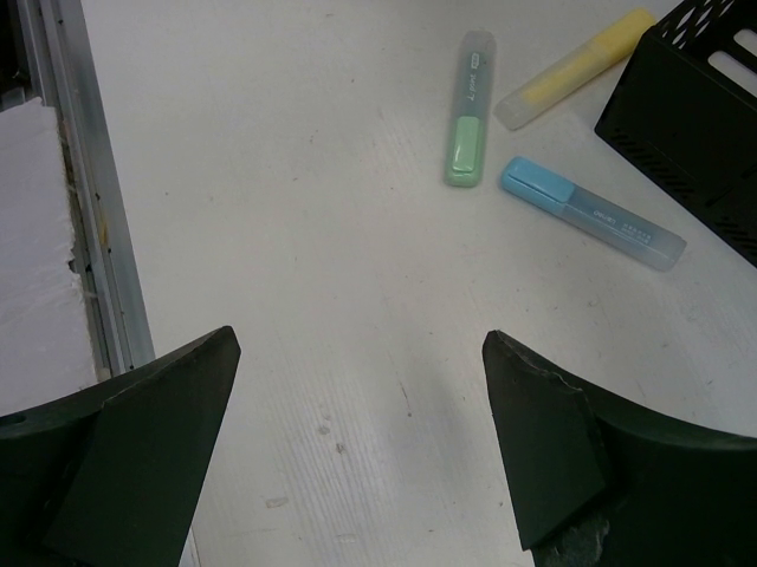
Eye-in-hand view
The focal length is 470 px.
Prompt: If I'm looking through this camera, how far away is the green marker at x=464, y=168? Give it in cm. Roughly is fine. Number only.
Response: 30

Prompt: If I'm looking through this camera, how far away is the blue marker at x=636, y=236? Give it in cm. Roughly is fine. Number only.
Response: 28

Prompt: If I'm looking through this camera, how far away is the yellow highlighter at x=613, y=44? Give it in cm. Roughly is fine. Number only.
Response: 31

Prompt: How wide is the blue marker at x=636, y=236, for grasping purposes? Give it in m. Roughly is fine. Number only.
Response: 0.02

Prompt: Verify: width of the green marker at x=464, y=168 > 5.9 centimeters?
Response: No

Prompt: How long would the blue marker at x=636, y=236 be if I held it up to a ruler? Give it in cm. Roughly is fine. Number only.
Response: 12

